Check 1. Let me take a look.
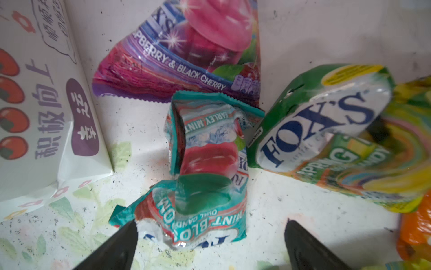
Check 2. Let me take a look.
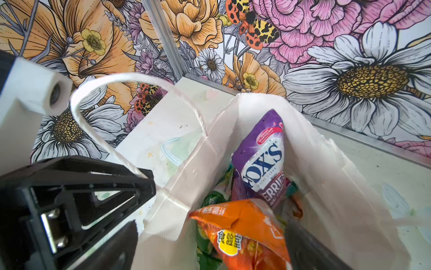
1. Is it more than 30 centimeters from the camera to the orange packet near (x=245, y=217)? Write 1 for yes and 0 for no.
0
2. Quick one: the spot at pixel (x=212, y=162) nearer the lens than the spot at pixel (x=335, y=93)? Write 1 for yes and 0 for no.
1
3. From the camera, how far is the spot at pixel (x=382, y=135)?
Maybe 37.5 centimeters.
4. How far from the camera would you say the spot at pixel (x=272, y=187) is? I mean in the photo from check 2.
The depth is 18.7 centimeters.
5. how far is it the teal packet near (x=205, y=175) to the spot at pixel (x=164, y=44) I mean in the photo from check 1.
Straight line: 7.6 centimeters.
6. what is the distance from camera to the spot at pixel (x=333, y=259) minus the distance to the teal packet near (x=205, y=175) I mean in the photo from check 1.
Just about -3.6 centimeters.
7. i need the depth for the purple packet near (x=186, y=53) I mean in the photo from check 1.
About 9.0 centimeters from the camera.
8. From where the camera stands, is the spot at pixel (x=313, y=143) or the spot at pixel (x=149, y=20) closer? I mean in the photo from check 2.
The spot at pixel (x=313, y=143) is nearer the lens.
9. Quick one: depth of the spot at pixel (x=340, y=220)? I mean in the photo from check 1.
The camera is 15.1 centimeters from the spot at pixel (x=340, y=220).
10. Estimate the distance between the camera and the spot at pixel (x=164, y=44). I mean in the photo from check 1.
Around 8.4 centimeters.
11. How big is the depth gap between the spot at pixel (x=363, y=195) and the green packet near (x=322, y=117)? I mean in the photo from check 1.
The spot at pixel (x=363, y=195) is farther by 2.6 centimeters.
